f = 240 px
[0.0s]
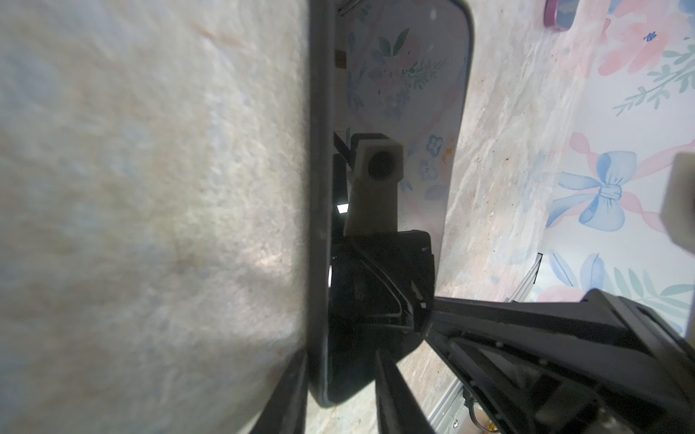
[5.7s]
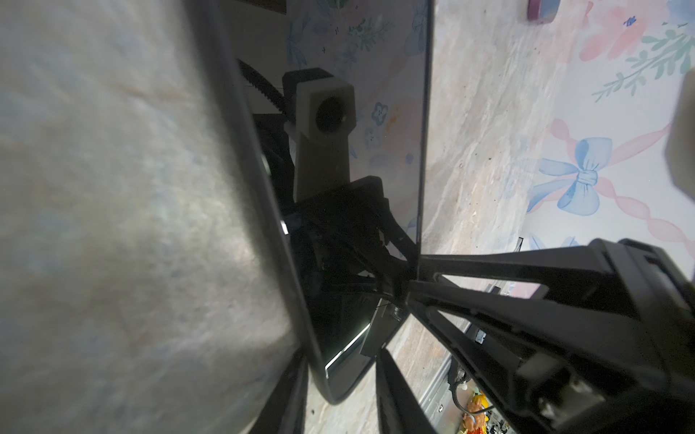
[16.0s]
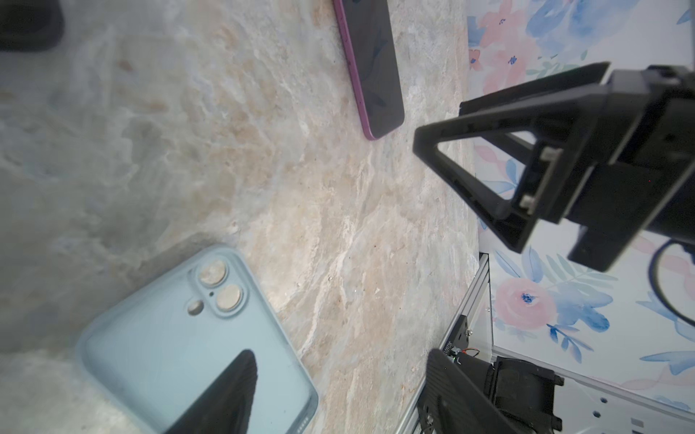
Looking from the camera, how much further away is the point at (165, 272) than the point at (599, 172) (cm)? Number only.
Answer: 2.5
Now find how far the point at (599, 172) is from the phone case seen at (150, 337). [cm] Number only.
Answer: 21.0
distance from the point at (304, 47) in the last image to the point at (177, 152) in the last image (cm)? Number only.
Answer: 11.6
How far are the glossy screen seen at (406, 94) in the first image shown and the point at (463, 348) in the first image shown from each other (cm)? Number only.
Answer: 11.4
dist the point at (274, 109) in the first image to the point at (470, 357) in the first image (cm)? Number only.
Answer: 13.3
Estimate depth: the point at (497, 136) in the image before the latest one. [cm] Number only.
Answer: 21.2
